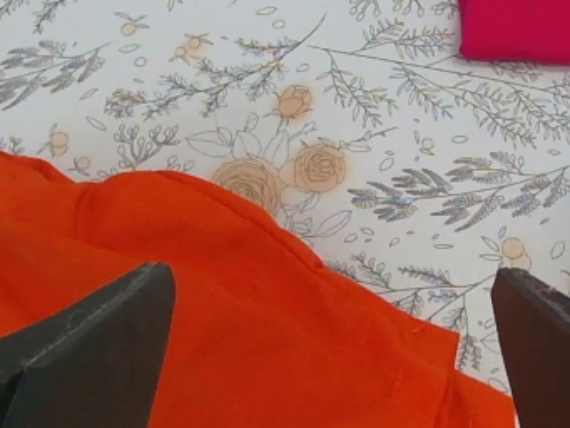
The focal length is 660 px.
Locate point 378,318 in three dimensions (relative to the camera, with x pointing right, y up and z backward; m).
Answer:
(0.042, -0.047, -0.291)

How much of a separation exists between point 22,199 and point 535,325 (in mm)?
245

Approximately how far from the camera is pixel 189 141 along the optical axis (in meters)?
0.35

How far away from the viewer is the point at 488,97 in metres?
0.33

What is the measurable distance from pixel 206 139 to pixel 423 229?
0.403 feet

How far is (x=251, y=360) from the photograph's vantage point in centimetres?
27.4

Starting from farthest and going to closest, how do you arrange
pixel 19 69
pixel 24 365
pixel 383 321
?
pixel 19 69
pixel 383 321
pixel 24 365

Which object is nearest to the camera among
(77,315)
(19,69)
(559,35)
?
(77,315)

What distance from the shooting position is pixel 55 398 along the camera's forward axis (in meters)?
0.09

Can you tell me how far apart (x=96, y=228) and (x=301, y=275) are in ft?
0.31

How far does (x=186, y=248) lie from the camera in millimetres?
298

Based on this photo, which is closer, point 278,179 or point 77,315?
point 77,315

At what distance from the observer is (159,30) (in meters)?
0.37

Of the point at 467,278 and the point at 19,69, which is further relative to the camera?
the point at 19,69

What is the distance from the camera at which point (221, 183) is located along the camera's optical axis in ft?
1.12

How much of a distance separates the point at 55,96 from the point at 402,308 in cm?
22.0

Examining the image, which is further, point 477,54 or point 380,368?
point 477,54

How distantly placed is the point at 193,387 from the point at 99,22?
21.9 cm

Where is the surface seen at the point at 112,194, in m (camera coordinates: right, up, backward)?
(-0.078, 0.009, -0.305)

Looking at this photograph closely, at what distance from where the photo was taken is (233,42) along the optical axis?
0.36 metres

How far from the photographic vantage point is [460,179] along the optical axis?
32.2 cm

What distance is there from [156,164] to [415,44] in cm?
15.1

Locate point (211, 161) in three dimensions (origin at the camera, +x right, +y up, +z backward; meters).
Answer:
(-0.038, 0.027, -0.346)
